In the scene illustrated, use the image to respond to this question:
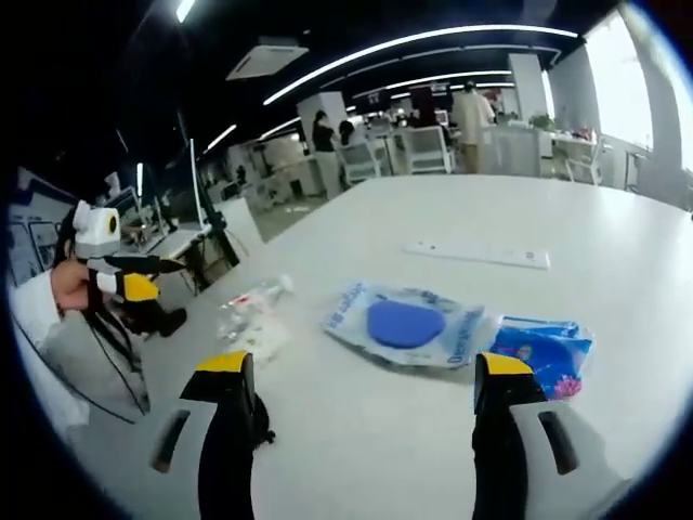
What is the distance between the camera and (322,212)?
0.819m

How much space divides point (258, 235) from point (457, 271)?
6.667ft

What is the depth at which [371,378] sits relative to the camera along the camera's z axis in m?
0.241

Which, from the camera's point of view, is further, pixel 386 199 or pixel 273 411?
pixel 386 199

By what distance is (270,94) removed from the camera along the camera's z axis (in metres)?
3.917

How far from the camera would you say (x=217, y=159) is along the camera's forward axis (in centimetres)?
418.8

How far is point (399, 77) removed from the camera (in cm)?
423.8

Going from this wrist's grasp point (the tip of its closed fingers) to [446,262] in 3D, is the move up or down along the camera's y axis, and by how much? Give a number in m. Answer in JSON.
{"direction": "up", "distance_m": 0.038}

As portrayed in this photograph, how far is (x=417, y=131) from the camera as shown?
2193mm

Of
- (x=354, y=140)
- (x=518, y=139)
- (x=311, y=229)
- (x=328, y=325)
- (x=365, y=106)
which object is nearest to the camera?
(x=328, y=325)

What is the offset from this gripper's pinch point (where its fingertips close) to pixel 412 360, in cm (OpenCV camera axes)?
(4.9, 6.6, 10.7)

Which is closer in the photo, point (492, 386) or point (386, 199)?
point (492, 386)

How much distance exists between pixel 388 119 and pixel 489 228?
334.7 centimetres

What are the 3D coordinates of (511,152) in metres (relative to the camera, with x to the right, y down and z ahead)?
(0.962, -0.635, 1.109)

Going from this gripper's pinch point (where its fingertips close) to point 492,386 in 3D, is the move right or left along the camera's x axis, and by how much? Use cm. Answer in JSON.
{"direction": "right", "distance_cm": 4.2}

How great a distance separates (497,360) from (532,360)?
6.92 inches

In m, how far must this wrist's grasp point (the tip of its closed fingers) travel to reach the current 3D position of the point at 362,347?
0.156

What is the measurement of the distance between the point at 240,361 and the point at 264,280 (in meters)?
0.451

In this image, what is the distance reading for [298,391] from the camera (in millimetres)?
242

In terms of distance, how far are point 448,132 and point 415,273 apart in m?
2.814

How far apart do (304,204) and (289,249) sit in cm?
350.5

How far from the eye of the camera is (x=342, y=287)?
0.411 meters

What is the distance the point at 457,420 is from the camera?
167mm

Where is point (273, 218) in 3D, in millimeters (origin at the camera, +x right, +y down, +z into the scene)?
(-1462, -591, 3699)

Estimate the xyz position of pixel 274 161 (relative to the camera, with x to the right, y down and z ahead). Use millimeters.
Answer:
(-2004, -2156, 4877)

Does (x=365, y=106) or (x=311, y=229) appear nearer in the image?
(x=311, y=229)

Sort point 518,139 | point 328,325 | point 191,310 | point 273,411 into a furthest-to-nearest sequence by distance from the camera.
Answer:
1. point 518,139
2. point 191,310
3. point 328,325
4. point 273,411
